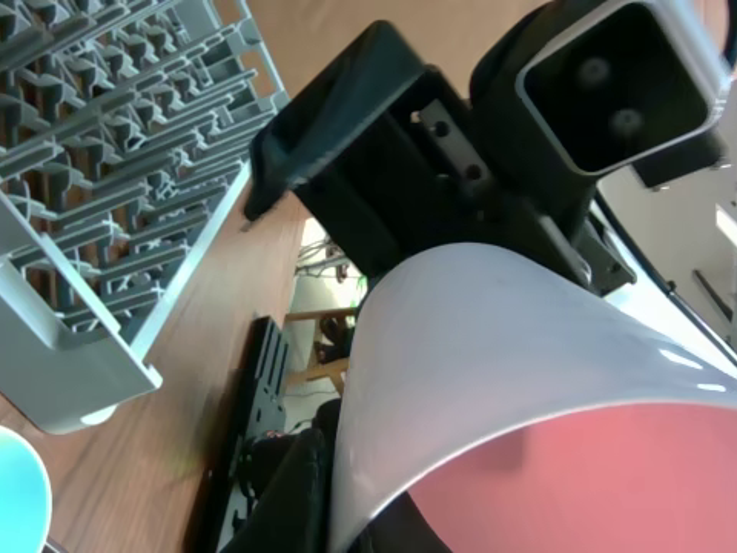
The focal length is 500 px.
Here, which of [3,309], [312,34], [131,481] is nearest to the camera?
[3,309]

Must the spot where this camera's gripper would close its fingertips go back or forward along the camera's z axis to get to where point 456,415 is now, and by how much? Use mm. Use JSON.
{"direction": "back", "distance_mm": 37}

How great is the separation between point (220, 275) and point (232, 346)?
3.33 inches

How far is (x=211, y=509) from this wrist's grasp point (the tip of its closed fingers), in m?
0.414

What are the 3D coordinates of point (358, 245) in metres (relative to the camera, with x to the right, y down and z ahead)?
(-0.004, -0.012, 0.192)

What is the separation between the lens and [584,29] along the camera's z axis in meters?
0.145

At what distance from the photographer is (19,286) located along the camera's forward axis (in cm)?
25.6

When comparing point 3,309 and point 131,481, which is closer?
point 3,309

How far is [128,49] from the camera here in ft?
1.614

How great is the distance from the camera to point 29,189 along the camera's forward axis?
34.5cm

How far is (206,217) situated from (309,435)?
1.241 feet

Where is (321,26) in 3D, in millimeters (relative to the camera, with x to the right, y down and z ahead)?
(-71, -373, 741)

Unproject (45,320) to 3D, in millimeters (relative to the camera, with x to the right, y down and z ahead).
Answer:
(-182, 25, 266)

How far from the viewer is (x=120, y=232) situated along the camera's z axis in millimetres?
403

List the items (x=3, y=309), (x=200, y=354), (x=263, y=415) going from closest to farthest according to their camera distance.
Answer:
1. (x=3, y=309)
2. (x=200, y=354)
3. (x=263, y=415)

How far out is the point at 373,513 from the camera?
61 millimetres

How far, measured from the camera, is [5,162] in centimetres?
26.6

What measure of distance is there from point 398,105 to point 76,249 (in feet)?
0.934

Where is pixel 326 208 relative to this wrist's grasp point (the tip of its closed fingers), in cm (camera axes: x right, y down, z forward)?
(-0.8, -6.0, 9.4)

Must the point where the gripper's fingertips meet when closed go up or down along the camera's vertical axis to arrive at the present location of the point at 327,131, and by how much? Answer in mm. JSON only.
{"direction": "up", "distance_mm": 71}

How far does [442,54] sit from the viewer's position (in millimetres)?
768

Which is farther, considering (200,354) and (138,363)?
(200,354)

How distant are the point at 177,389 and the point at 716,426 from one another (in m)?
0.446

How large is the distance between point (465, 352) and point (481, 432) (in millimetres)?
17

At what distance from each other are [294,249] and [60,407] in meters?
0.549

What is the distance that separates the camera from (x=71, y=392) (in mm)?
288

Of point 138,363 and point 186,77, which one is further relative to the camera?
point 186,77
